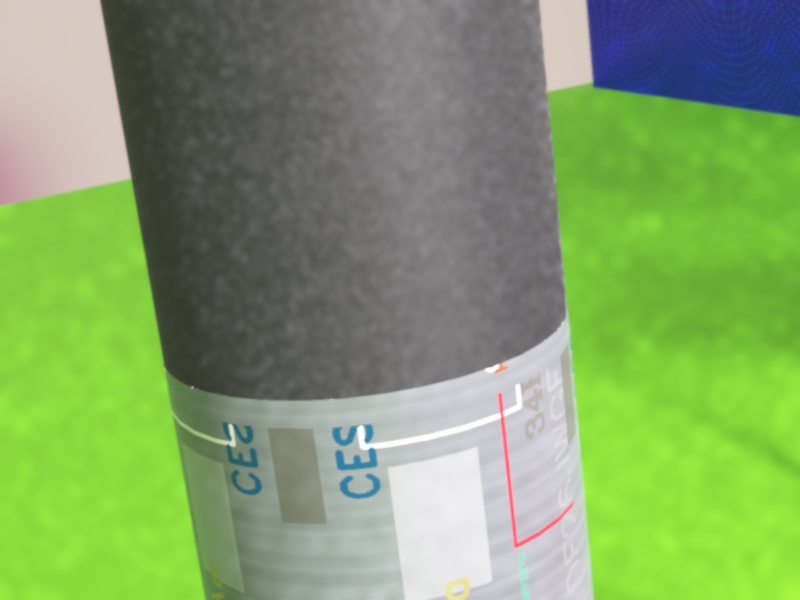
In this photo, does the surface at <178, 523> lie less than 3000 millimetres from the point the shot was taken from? yes
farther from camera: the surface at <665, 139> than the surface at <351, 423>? yes
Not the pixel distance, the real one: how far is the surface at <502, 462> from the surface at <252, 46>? 95 millimetres
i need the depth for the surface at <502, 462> 283 millimetres
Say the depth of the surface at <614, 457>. 2109 millimetres
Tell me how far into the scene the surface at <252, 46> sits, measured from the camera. 253 millimetres
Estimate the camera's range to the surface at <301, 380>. 271 millimetres
